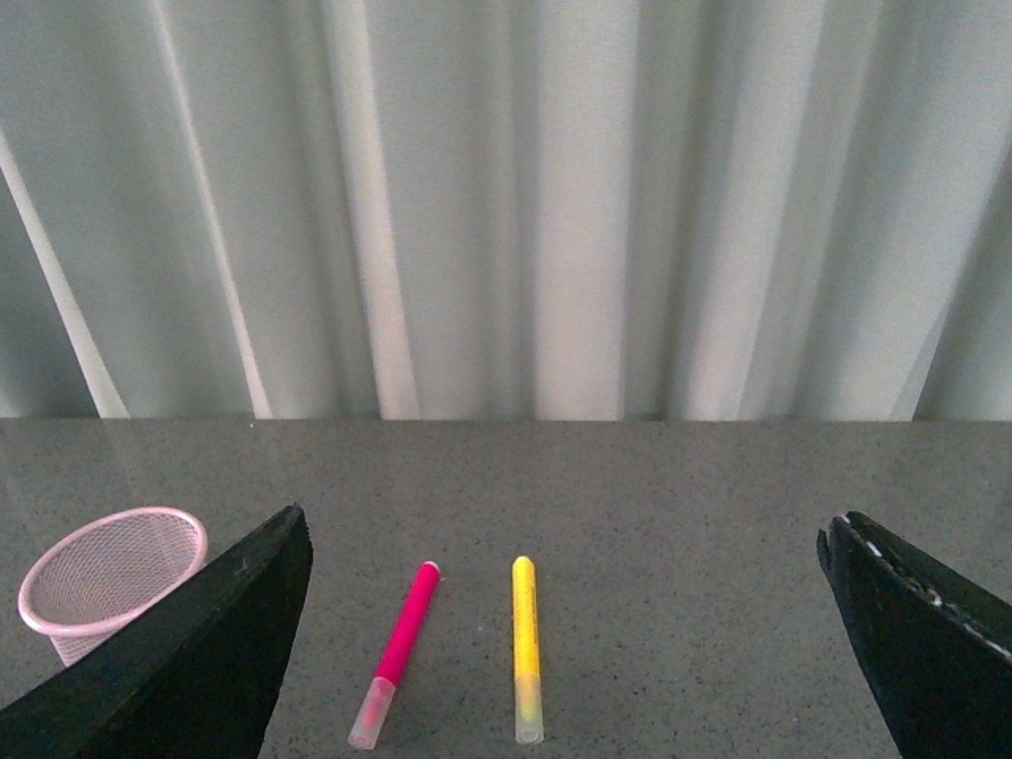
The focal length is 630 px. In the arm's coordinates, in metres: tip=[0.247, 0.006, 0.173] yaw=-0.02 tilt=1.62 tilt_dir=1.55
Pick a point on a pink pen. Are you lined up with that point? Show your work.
Pink pen: pixel (373, 710)
Where the gripper would land if it went straight down: below the image
Offset right in the image: about -0.091 m
Offset up in the image: about 0.156 m
Image right, in the arm's axes = (cos(yaw), sin(yaw)) = (cos(-0.02), sin(-0.02)) = (1.000, -0.020)
Image up, in the arm's axes = (-sin(yaw), cos(yaw)) = (0.020, 1.000)
Move = offset right * image right + offset up * image up = -0.091 * (1.000, -0.020) + 0.156 * (0.020, 1.000) = (-0.088, 0.158) m
Target = tip + move = (0.247, 0.006) + (-0.088, 0.158) = (0.159, 0.164) m
Length of the move = sqrt((-0.088)^2 + 0.158^2) = 0.181 m
Lined up (within 0.02 m)? 0.181 >= 0.02, so no
